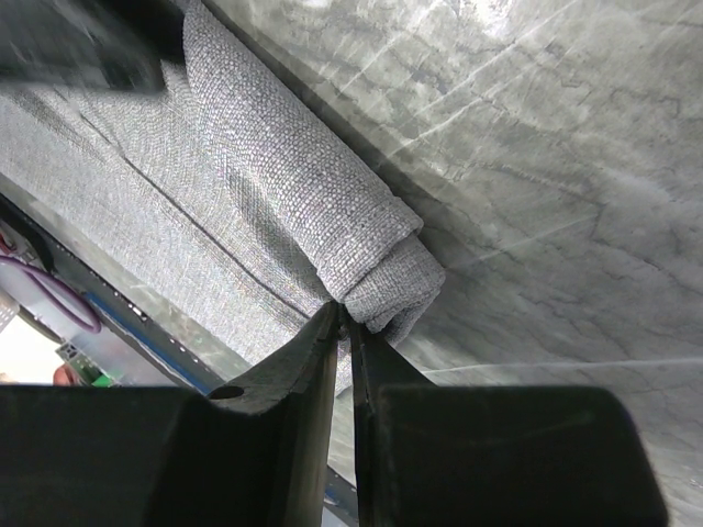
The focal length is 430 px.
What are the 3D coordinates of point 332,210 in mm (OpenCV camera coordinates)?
(-7, -13, 109)

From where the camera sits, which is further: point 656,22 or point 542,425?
point 656,22

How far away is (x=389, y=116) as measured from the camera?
0.099 metres

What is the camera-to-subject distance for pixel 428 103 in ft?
0.299

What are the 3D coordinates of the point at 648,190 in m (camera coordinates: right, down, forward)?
(0.053, -0.013, 0.078)

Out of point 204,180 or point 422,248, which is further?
point 204,180

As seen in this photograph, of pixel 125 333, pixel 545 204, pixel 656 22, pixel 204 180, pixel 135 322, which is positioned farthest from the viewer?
pixel 125 333

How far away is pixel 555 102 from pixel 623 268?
0.039 meters

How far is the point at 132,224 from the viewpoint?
213 mm

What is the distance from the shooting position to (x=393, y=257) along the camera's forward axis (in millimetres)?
111

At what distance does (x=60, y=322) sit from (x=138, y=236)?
0.587 meters

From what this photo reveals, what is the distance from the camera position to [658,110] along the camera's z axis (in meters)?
0.070

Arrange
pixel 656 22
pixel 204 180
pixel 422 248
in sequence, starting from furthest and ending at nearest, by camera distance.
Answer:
pixel 204 180
pixel 422 248
pixel 656 22

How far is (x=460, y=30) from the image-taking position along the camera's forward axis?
0.078 meters

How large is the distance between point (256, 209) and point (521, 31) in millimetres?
98

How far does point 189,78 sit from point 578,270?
110 mm

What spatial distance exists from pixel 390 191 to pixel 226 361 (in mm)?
231

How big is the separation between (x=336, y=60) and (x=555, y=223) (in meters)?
0.060

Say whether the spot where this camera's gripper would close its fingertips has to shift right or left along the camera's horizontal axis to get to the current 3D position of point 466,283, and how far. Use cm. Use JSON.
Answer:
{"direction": "right", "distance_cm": 3.5}

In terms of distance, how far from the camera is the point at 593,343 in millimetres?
108

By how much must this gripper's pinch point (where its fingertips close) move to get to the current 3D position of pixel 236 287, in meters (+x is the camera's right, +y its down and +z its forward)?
(-0.049, -0.007, 0.042)

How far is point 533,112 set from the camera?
0.265 feet

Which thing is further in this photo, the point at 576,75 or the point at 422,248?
the point at 422,248

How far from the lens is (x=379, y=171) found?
0.111 m

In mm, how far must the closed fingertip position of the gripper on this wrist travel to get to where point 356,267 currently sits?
43

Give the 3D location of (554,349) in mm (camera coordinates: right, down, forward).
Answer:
(53, 24, 117)

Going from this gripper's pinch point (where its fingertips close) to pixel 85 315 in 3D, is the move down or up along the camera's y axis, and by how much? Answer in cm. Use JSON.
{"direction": "down", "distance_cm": 4.1}
